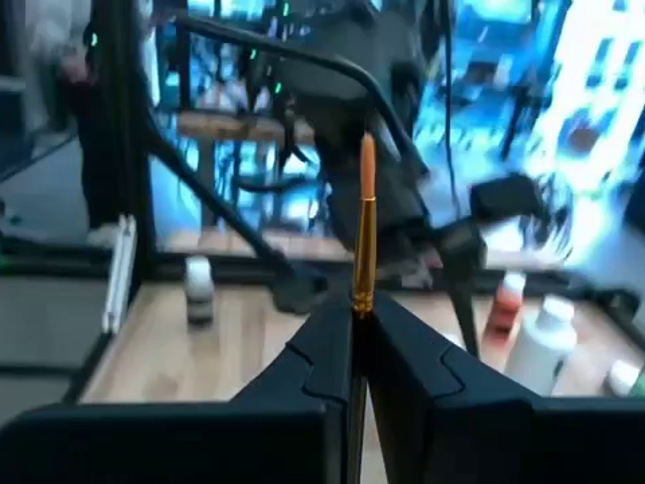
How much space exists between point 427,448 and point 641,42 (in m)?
4.366

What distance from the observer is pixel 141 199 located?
1.945 feet

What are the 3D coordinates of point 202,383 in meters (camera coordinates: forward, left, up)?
(0.492, 0.135, -0.159)

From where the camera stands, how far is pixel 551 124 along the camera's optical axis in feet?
12.144

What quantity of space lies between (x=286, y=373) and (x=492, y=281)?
0.721 metres

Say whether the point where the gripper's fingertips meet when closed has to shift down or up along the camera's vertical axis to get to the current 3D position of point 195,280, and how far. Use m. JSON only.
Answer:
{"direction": "down", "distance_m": 0.029}

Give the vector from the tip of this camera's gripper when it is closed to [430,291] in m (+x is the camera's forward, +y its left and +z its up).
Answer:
(0.593, -0.163, -0.061)

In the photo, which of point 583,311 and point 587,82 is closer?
point 583,311

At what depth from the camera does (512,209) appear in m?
0.262

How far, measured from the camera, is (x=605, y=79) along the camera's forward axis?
11.408 feet

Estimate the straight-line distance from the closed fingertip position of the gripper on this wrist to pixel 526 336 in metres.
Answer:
0.367

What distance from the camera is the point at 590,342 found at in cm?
62.9

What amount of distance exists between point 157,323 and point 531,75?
387.2 cm

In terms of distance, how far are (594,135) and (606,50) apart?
66.6 centimetres

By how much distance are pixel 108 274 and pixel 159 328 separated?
0.461 ft

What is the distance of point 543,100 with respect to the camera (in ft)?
11.927

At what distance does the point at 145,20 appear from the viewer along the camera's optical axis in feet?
1.677

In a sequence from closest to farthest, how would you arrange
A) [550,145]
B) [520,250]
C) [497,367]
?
[497,367], [520,250], [550,145]

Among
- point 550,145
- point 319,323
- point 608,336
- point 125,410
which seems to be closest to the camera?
point 125,410

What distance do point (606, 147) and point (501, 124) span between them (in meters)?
0.889

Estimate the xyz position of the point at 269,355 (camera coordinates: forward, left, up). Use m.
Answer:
(0.542, 0.066, -0.140)

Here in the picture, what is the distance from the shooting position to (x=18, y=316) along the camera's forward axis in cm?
172.6

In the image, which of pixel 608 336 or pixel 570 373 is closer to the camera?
pixel 570 373

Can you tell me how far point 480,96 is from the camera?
3716mm

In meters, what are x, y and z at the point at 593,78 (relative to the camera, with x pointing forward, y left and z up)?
(3.492, -2.200, 1.326)

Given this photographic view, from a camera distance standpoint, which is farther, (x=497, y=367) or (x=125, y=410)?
(x=497, y=367)

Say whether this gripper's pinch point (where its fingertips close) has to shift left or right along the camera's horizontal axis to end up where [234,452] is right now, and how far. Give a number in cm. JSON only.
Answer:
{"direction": "left", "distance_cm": 1.8}
